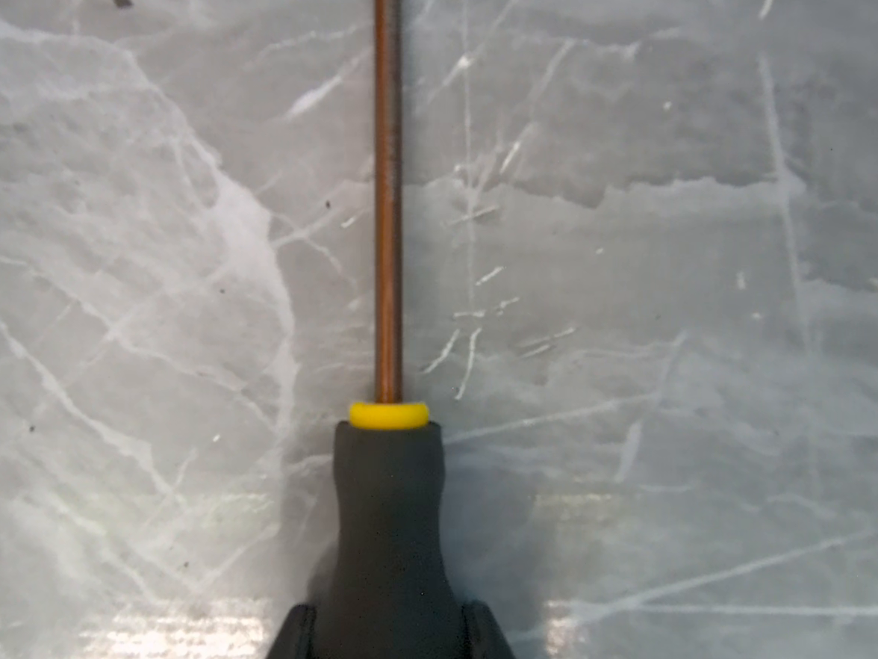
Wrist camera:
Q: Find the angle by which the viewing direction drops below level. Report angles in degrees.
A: 86
